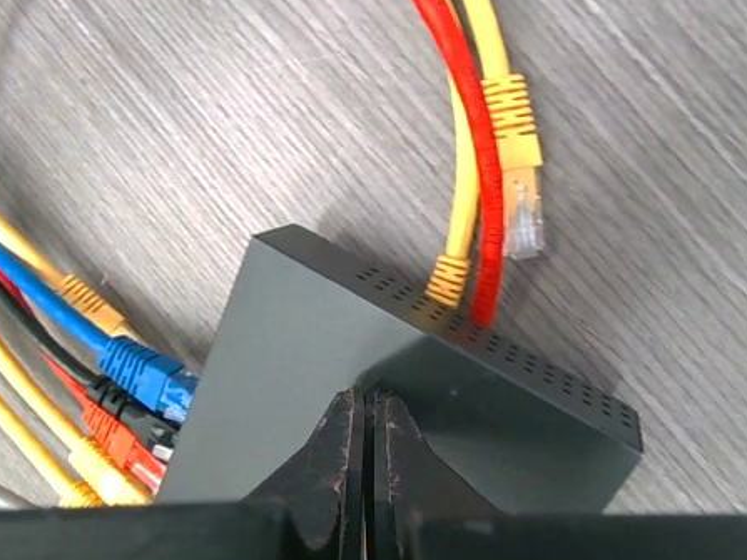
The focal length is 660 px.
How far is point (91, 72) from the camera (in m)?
0.195
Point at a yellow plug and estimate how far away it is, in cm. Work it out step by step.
Pixel: (507, 92)
Opposite edges: (506, 74), (530, 256)
Size in the image = sqrt((530 - 506)^2 + (256 - 74)^2) = 184 px
True size ≈ 4.4 cm
Distance = focal length * true size / size in the image = 660 * 4.4 / 184 = 15.8 cm
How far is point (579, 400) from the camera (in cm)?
14.1
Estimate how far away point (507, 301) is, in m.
0.176
